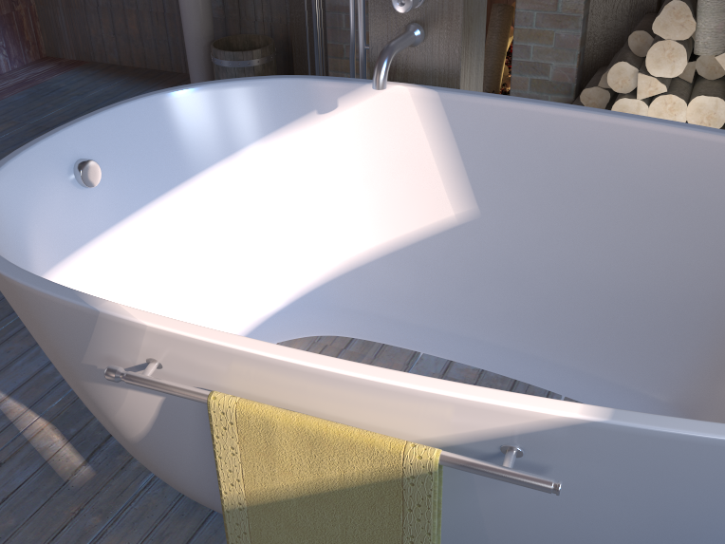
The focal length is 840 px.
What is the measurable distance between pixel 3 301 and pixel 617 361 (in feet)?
5.91

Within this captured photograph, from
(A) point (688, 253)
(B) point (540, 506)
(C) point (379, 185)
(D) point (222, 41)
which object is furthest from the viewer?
(D) point (222, 41)

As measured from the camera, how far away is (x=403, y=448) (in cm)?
117

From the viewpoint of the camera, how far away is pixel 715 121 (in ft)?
9.71

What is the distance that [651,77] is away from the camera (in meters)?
2.98

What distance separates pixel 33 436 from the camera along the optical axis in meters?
2.04

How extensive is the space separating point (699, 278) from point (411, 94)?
2.74ft

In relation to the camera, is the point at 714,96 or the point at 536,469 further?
the point at 714,96

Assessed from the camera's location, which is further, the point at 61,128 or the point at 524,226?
the point at 524,226

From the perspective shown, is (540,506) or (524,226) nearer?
(540,506)

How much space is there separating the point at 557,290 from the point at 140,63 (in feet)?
10.5

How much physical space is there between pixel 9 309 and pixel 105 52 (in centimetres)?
252

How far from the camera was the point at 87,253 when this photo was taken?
2012mm

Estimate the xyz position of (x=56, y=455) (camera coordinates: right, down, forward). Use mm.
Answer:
(-725, 434, 1977)

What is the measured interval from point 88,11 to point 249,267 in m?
2.85

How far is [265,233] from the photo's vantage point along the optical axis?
93.5 inches

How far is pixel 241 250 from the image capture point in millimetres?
2360

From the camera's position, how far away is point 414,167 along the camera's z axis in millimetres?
2241

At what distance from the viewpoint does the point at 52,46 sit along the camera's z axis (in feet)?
15.7

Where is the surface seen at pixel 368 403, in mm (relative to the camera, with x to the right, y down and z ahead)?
(9, 187, 1195)

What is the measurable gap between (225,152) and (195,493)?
99 cm

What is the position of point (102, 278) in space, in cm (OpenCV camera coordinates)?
(-64, 2, 204)

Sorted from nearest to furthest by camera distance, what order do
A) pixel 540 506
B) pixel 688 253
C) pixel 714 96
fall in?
pixel 540 506, pixel 688 253, pixel 714 96
